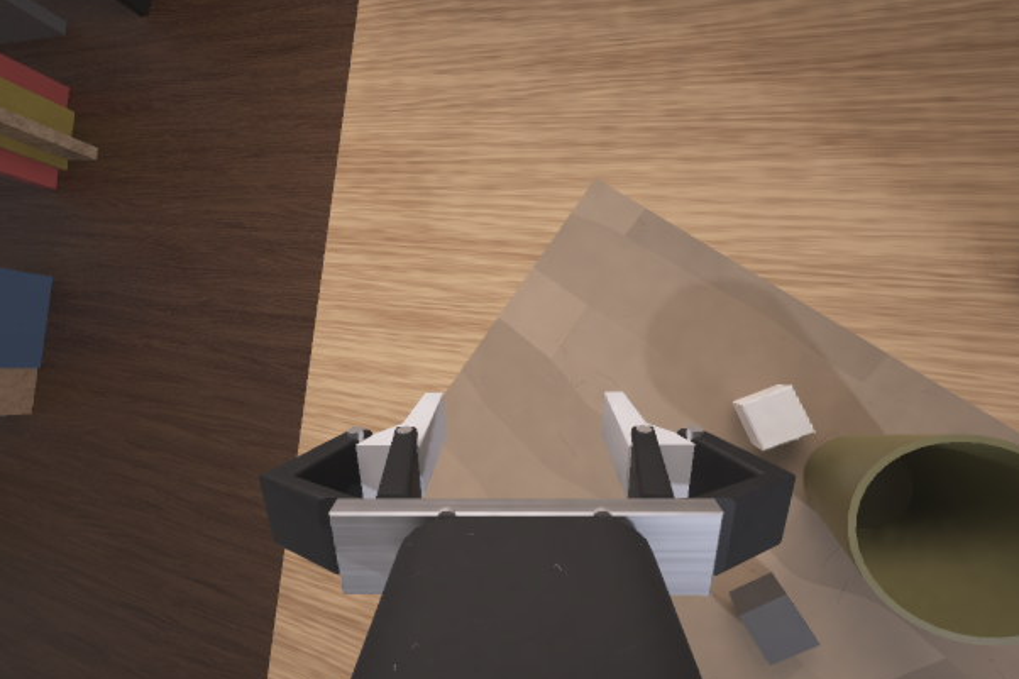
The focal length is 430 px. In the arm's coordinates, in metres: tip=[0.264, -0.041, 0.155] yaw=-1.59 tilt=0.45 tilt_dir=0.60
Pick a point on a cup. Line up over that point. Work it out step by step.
Cup: at (945, 529)
Where the gripper would land: (579, 397)
Error right in the image ≈ 0.193 m
Error up in the image ≈ -0.065 m
Image right, in the arm's axes = (cos(yaw), sin(yaw)) = (cos(-1.59), sin(-1.59)) = (-0.019, -1.000)
Image up, in the arm's axes = (-sin(yaw), cos(yaw)) = (1.000, -0.019)
Move = error right × image right + error up × image up = 0.193 × (-0.019, -1.000) + (-0.065) × (1.000, -0.019) = (-0.069, -0.192) m
Target = tip + move = (0.264, -0.041) + (-0.069, -0.192) = (0.195, -0.233) m
Distance to move = √((-0.069)² + (-0.192)²) = 0.204 m
Lined up before moving (within 0.02 m)? 0.204 ≥ 0.02, so no
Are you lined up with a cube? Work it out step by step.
Cube: at (774, 417)
Where the gripper would land: (579, 397)
Error right in the image ≈ 0.117 m
Error up in the image ≈ -0.010 m
Image right, in the arm's axes = (cos(yaw), sin(yaw)) = (cos(-1.59), sin(-1.59)) = (-0.019, -1.000)
Image up, in the arm's axes = (-sin(yaw), cos(yaw)) = (1.000, -0.019)
Move = error right × image right + error up × image up = 0.117 × (-0.019, -1.000) + (-0.010) × (1.000, -0.019) = (-0.012, -0.117) m
Target = tip + move = (0.264, -0.041) + (-0.012, -0.117) = (0.252, -0.158) m
Distance to move = √((-0.012)² + (-0.117)²) = 0.118 m
Lined up (within 0.02 m)? 0.118 ≥ 0.02, so no
